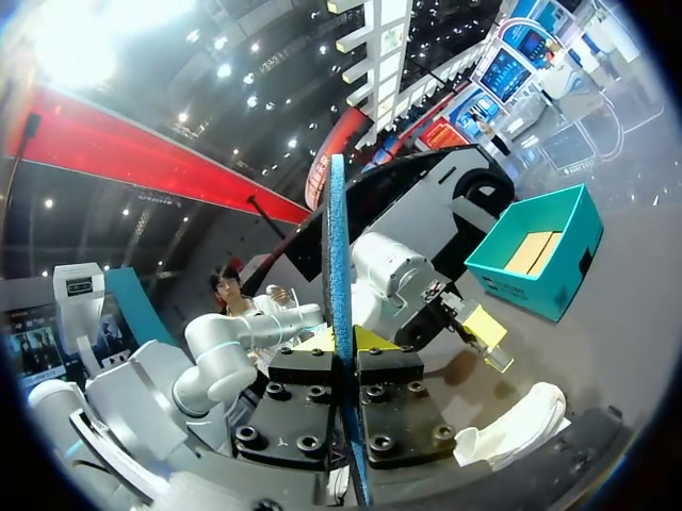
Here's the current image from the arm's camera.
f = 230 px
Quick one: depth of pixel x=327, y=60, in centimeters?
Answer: Pixel x=327, y=60 sits about 458.7 cm away.
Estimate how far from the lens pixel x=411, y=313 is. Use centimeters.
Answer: Around 27.6 cm.
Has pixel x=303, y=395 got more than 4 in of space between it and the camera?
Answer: no
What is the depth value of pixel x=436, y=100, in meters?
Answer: About 6.481 m from the camera.
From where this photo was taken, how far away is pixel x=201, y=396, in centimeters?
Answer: Somewhere near 36.7 cm.
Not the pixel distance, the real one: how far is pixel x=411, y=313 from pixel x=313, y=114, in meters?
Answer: They're about 6.989 m apart.
